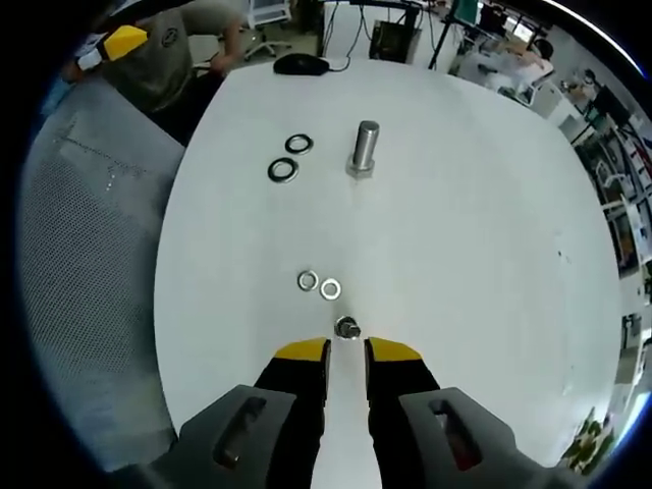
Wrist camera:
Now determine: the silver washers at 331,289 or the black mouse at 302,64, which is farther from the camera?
black mouse
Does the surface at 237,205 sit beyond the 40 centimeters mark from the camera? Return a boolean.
false
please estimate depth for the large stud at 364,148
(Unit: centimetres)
19.4
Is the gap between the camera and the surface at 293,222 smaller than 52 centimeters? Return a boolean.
true
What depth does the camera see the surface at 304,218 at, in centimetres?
21.0
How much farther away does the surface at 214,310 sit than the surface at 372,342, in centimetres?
7.4
